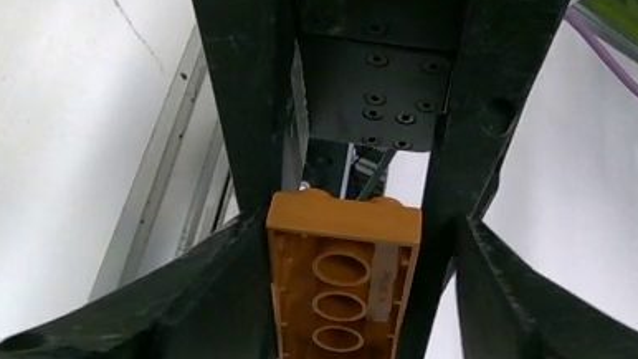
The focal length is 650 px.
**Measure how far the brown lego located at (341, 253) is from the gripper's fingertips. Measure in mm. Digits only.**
12

